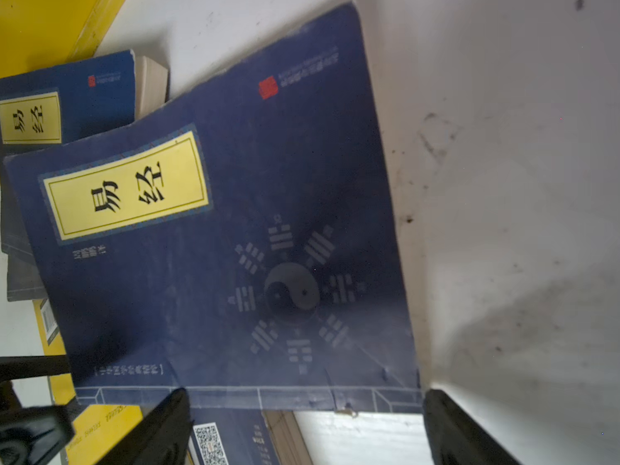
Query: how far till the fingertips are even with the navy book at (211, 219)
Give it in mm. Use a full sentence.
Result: To be level with the navy book at (211, 219), the gripper must still advance 58 millimeters.
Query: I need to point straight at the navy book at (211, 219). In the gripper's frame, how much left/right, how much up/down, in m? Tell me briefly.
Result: It's 0.041 meters left and 0.039 meters up.
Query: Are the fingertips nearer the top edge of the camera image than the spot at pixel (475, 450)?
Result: Yes.
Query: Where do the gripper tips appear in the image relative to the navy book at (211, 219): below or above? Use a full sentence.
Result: The gripper tips appear below the navy book at (211, 219) in the image.
